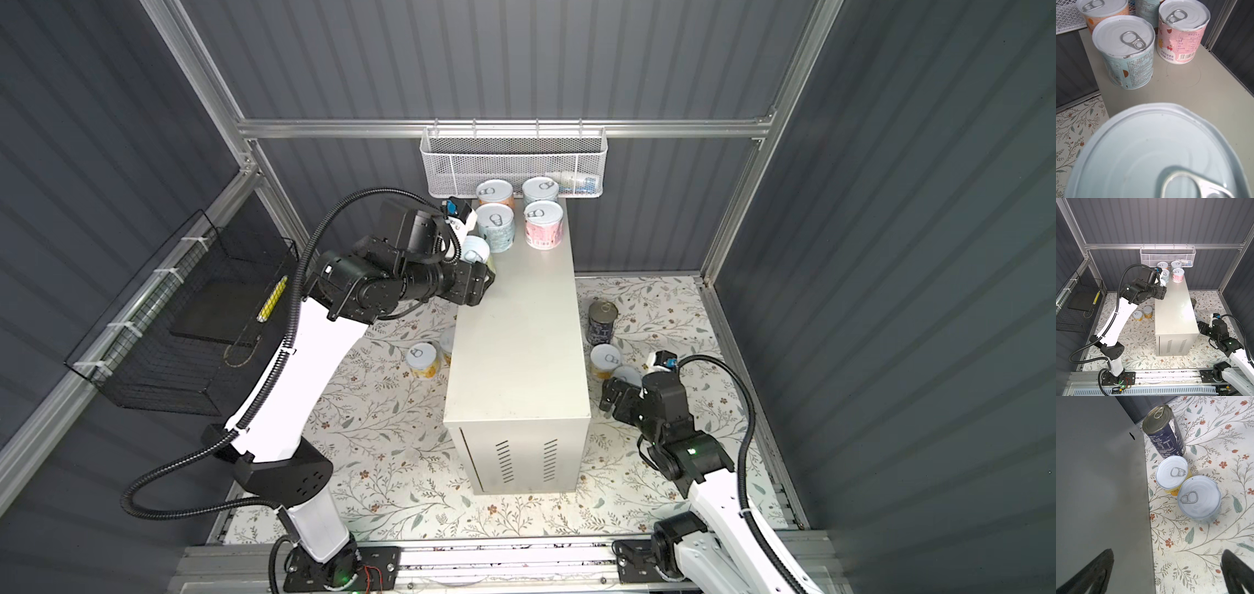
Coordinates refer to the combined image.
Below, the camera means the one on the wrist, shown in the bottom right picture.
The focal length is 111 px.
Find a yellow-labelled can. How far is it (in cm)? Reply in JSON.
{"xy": [1172, 473], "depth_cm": 23.7}
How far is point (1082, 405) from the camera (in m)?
0.195
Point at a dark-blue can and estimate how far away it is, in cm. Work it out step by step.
Position in the image: (1165, 433)
Endpoints: (1150, 438), (1178, 427)
Span in pixels = sqrt((1178 - 1150)**2 + (438 - 427)**2) = 30 px
Physical span ~ 7.0 cm
Depth = focal length * physical span / span in pixels = 111 * 7.0 / 30 = 25.9 cm
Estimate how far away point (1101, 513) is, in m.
0.170
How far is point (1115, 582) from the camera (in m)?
0.158
